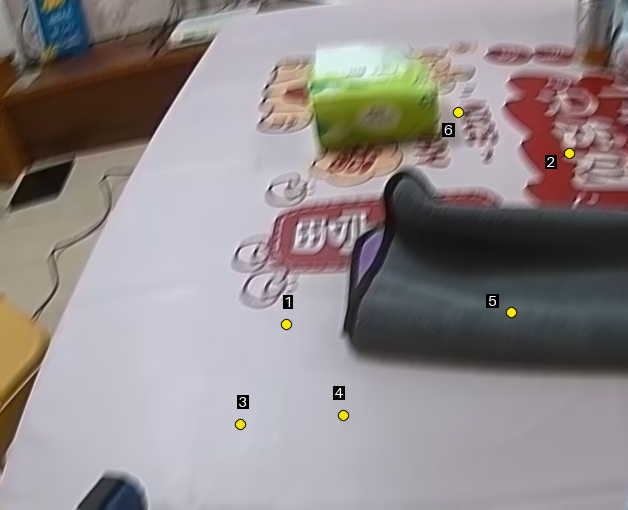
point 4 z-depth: 0.373 m
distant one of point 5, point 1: Point 1
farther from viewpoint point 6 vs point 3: Point 6
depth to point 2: 0.558 m
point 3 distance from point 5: 0.202 m
